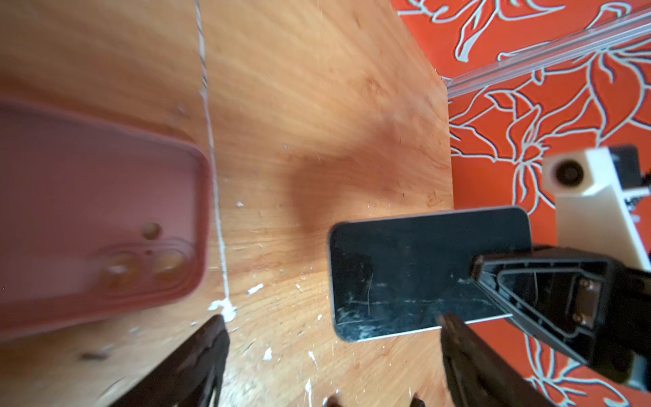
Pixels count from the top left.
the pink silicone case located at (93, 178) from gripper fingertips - 11.6 cm
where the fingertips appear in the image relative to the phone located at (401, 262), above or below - Below
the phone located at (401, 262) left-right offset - Right by 4.7 cm
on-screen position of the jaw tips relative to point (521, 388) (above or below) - Above
